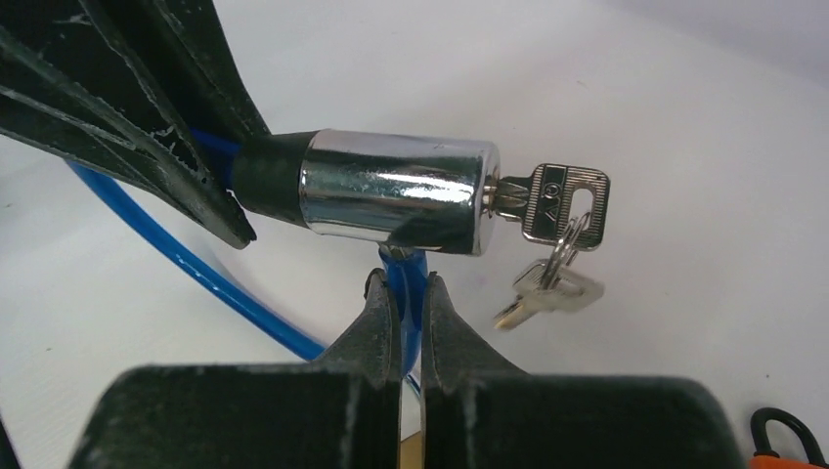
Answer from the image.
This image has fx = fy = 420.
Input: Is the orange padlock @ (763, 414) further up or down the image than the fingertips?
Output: The orange padlock @ (763, 414) is further down in the image.
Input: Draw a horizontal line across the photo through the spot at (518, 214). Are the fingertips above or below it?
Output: The fingertips appear below the spot at (518, 214) in the photo.
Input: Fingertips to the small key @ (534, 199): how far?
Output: Estimated at 0.069 m.
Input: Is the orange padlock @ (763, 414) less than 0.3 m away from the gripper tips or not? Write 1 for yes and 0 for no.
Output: 1
